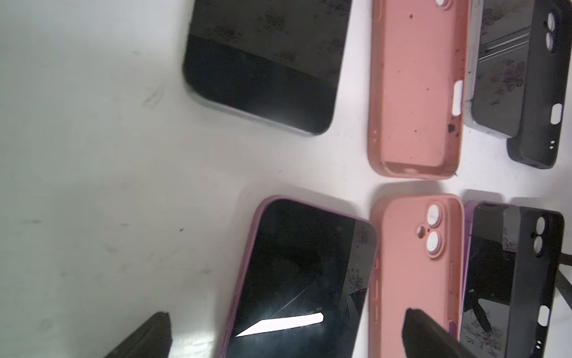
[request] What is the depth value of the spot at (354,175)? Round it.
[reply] I'd estimate 14 centimeters.
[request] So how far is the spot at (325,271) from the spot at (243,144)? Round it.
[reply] 7 centimeters
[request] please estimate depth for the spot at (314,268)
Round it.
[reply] Close to 12 centimeters.
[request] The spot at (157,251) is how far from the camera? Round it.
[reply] The camera is 9 centimeters from the spot at (157,251).
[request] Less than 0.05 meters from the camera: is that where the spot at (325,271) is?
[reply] No
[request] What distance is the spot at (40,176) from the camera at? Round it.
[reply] Around 8 centimeters.
